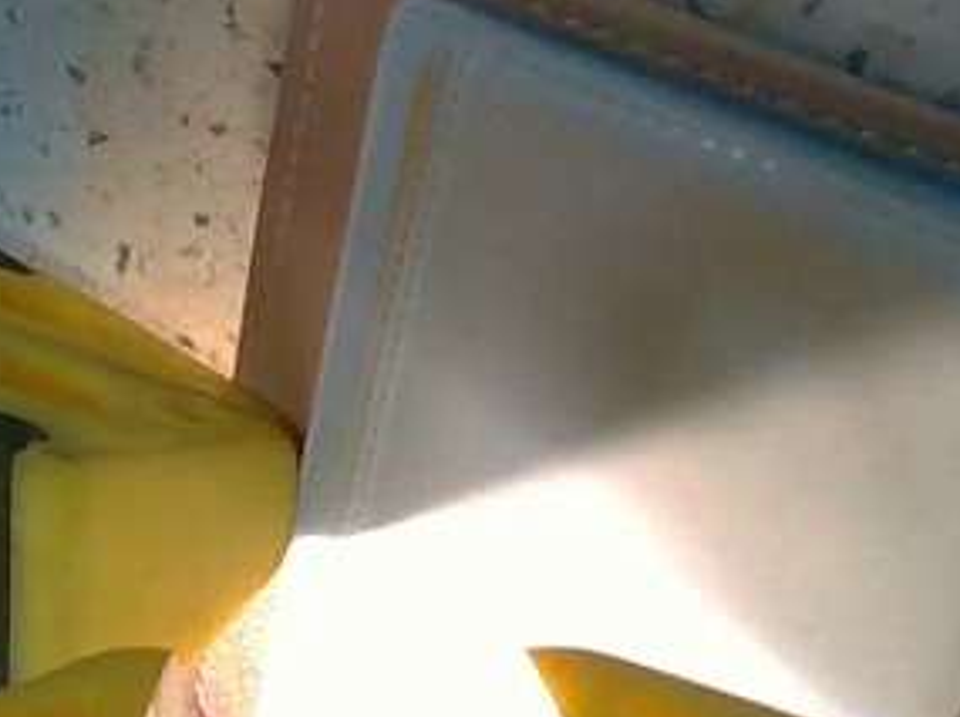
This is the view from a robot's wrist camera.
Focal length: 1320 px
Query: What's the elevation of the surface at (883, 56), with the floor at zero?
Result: 0.0cm.
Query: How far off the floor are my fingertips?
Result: 3.7cm.
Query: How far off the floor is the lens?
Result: 9.7cm.
